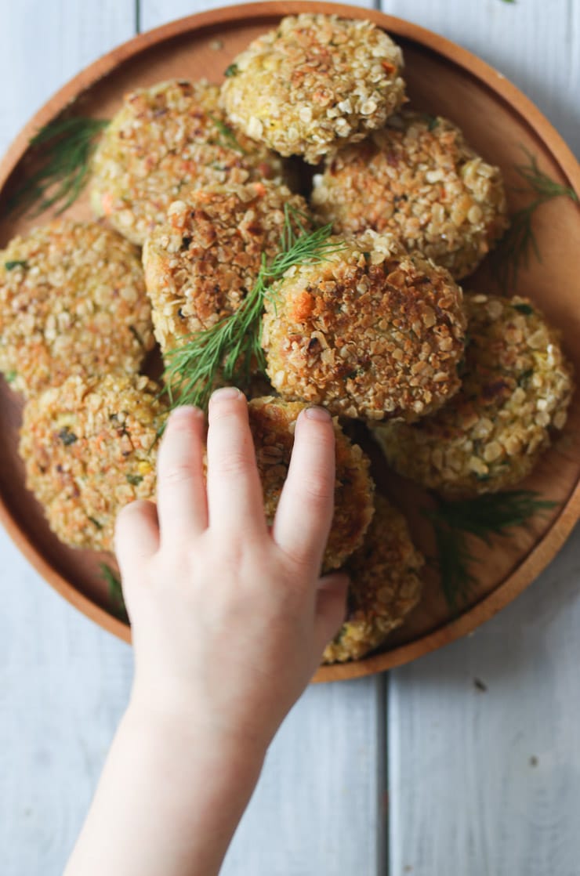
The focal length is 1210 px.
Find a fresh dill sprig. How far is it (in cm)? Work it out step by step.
Pixel: (242, 324)
Edge pixels: (173, 407), (324, 226)
Apparent size = √((324 - 173)² + (407 - 226)²) = 236 px
True size ≈ 7.5 cm
Depth = focal length × true size / apparent size = 1210 × 7.5 / 236 = 38.5 cm
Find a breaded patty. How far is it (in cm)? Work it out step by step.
Pixel: (365, 331)
Edge pixels: (264, 327), (463, 334)
Apparent size = √((463 - 264)² + (334 - 327)²) = 199 px
True size ≈ 6.1 cm
Depth = focal length × true size / apparent size = 1210 × 6.1 / 199 = 37.1 cm
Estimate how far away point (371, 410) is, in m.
0.37
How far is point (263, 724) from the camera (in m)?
0.34
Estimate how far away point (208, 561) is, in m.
0.35
